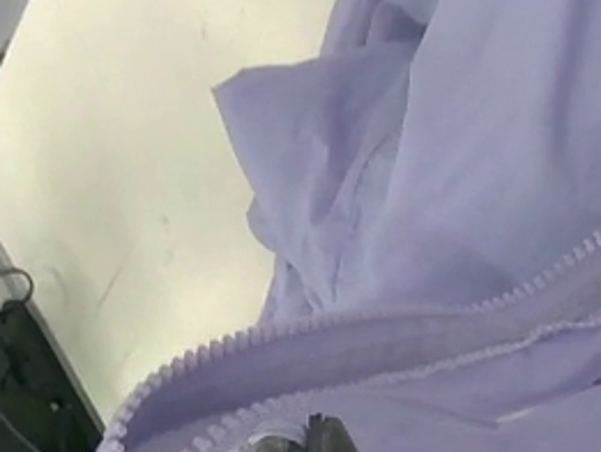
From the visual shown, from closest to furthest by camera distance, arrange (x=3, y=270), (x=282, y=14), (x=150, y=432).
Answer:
1. (x=150, y=432)
2. (x=282, y=14)
3. (x=3, y=270)

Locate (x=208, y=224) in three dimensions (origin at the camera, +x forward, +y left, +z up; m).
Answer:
(0.486, 0.049, 0.000)

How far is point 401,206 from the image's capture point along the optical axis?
0.935 ft

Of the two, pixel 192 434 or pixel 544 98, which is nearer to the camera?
pixel 192 434

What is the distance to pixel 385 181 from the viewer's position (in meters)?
0.311

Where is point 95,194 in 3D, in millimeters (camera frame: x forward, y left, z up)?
(559, 126, 18)

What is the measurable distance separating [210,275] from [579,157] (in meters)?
0.256

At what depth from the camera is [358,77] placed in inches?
13.57

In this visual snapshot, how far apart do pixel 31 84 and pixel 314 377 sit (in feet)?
1.591

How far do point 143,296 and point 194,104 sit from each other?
112 millimetres

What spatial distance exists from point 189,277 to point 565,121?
0.893ft

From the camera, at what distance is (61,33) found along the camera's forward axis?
60.2 cm

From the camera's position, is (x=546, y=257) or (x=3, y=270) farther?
(x=3, y=270)

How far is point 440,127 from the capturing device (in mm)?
277

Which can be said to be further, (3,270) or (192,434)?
(3,270)

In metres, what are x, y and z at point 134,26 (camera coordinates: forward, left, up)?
(0.547, 0.098, 0.116)

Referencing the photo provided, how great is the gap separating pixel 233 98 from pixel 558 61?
12.5 cm

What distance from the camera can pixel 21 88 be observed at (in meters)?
0.629

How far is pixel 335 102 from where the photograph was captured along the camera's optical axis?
33.5 centimetres

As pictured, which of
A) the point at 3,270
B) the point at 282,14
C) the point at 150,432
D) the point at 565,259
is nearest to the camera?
the point at 150,432

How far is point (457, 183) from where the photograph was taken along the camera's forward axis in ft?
0.900

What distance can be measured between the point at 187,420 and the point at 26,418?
419 millimetres

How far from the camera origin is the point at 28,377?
1.875 feet
